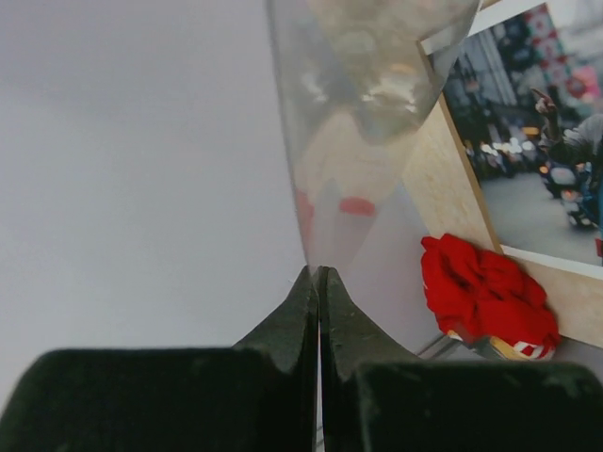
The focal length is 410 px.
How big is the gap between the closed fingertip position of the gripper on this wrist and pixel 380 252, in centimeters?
60.5

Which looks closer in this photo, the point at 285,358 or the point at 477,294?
the point at 285,358

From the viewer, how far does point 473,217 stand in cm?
57.3

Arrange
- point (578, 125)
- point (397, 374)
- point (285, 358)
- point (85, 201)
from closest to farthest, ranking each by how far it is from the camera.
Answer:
point (397, 374) → point (285, 358) → point (578, 125) → point (85, 201)

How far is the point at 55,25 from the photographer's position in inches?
23.86

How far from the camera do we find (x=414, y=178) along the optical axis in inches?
26.19

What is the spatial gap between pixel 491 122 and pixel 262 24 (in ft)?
1.426

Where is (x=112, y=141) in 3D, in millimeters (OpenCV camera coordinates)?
(-287, -128, 631)

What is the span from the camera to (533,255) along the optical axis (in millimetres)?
492

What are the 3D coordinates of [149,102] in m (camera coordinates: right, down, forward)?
(-0.238, -0.194, 0.648)

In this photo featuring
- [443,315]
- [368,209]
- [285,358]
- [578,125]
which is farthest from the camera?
[368,209]

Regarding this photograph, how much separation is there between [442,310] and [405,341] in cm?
11.7

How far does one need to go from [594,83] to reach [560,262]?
221mm

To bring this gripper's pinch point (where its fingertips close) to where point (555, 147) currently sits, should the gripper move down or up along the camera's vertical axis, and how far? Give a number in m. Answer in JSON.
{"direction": "up", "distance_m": 0.096}

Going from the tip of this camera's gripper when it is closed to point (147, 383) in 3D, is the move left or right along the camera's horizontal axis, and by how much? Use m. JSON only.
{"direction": "left", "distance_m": 0.020}

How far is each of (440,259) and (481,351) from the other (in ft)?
0.557

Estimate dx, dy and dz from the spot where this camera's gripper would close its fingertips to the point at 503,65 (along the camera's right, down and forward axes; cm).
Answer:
(18.9, -17.6, 23.5)

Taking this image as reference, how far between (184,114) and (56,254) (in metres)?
0.285

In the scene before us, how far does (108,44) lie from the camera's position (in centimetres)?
63.5

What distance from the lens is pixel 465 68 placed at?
429 millimetres

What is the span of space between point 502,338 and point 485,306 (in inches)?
2.70

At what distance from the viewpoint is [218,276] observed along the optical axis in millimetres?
673

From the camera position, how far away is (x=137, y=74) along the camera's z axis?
644mm

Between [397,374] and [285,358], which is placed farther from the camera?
[285,358]

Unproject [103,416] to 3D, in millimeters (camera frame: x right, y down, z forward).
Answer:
(-15, 14, 31)

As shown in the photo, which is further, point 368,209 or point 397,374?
point 368,209

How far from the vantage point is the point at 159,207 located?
0.652 metres
